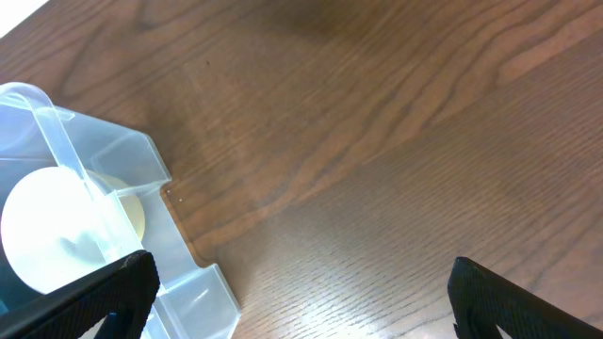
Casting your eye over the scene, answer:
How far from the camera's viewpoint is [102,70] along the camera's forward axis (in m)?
0.349

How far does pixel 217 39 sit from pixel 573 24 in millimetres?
336

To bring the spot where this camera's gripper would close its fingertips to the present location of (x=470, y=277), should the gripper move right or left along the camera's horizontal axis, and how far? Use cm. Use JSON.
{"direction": "right", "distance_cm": 4.8}

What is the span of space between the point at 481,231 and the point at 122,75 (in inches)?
16.23

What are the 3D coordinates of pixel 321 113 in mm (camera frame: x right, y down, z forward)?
(23, -55, 309)

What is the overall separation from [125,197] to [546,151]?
0.401 meters

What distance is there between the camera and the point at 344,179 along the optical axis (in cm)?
30.7

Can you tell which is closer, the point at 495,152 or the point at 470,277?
the point at 470,277

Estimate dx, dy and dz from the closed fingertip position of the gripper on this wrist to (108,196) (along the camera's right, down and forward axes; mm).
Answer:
(-139, -14, 127)

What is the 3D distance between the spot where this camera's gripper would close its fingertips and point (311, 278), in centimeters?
23.3

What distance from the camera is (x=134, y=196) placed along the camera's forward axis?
1.037 ft

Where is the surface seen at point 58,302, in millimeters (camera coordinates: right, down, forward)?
(-48, 27, 61)

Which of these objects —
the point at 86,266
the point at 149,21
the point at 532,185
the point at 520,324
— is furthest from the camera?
the point at 149,21

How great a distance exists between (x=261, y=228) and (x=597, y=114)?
1.076ft

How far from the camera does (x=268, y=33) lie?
316 millimetres

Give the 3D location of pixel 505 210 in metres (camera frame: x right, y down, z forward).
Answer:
(0.193, 0.039, 0.283)

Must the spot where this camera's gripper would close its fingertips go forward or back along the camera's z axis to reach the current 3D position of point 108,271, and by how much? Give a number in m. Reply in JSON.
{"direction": "back", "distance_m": 0.019}

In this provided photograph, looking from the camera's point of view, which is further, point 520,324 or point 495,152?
point 495,152

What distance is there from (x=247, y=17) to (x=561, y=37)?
296 mm

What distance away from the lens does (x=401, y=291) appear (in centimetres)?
30.0

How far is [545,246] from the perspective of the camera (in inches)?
10.94

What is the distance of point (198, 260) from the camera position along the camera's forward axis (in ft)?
1.097

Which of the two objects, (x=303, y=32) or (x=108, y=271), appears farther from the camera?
(x=303, y=32)

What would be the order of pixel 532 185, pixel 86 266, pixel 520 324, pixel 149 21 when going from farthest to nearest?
pixel 149 21 > pixel 86 266 > pixel 532 185 > pixel 520 324

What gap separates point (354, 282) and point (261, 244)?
0.103m

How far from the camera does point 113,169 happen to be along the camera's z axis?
13.37 inches

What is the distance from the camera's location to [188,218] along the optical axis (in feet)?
1.099
